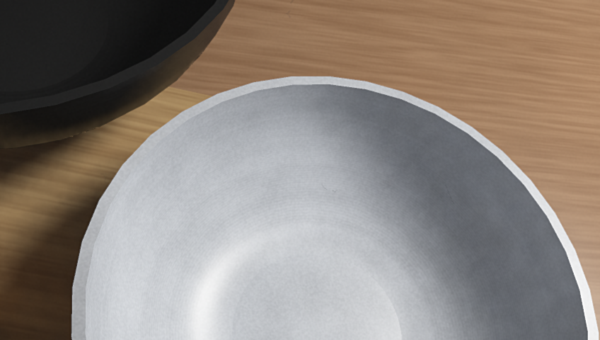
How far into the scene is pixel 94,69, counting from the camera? ~9.2 inches
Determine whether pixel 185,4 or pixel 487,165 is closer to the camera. pixel 487,165
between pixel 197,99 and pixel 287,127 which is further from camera pixel 197,99
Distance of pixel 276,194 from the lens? ~8.5 inches
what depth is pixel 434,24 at ~11.2 inches
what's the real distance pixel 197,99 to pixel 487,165 ~4.1 inches
